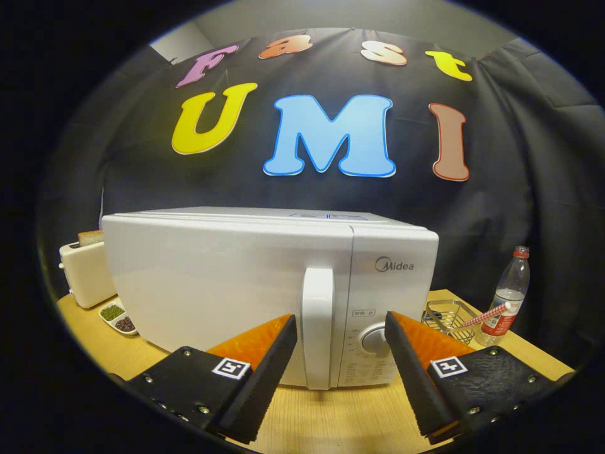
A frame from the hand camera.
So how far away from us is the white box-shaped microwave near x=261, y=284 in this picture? roughly 6.0 inches
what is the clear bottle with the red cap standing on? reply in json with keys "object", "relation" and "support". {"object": "clear bottle with red cap", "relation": "on", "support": "wooden table"}
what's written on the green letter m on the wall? the big m on the wall is blue, not green, and there's no writing visible on it.
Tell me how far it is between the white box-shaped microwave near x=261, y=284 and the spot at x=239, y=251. roughly 1.3 inches
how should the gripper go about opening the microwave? grip the vertical handle on the front firmly and pull it gently outward, letting the door swing on its hinge.
